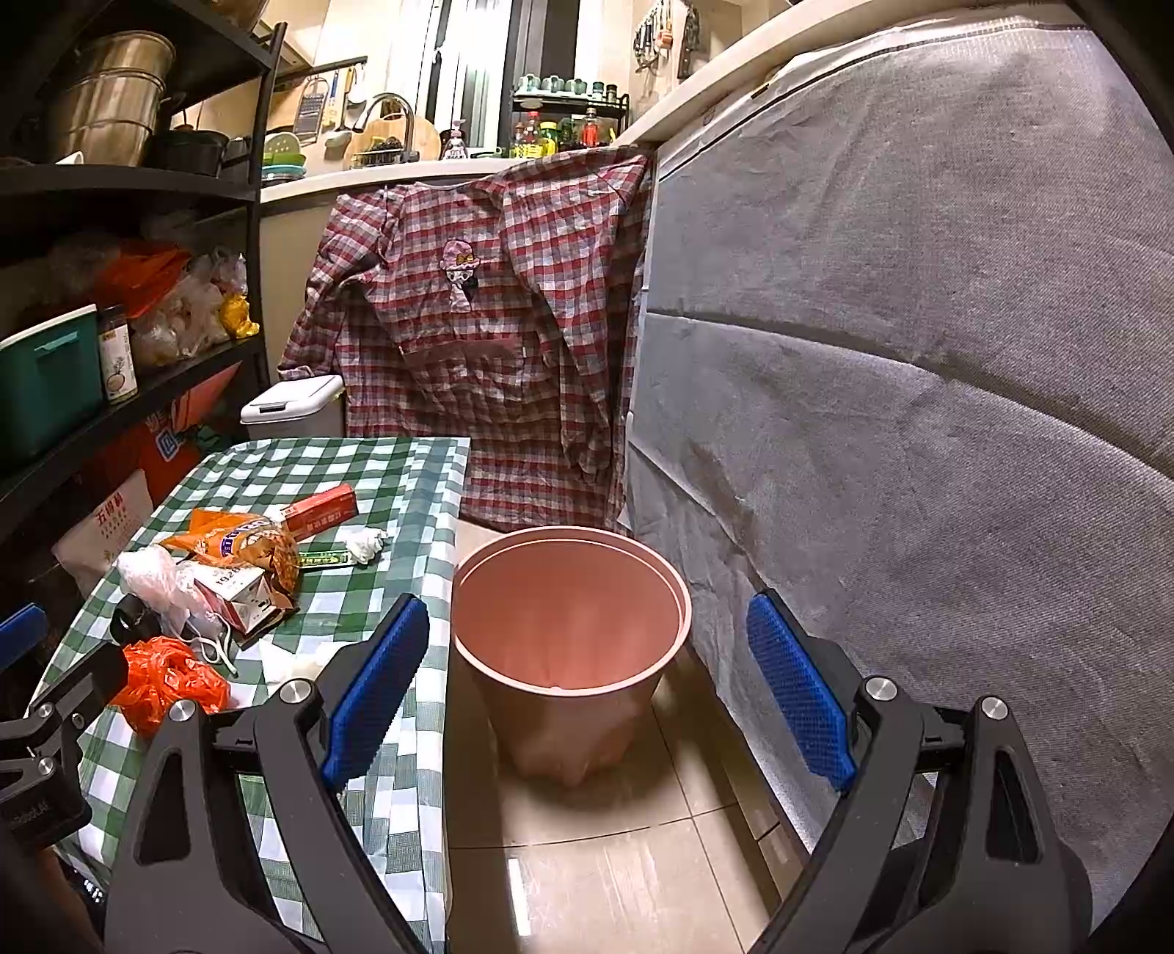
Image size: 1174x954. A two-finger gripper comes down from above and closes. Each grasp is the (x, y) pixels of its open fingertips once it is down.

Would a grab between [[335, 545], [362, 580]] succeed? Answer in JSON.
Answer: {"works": false, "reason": "slips"}

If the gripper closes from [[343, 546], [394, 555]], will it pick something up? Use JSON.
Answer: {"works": true}

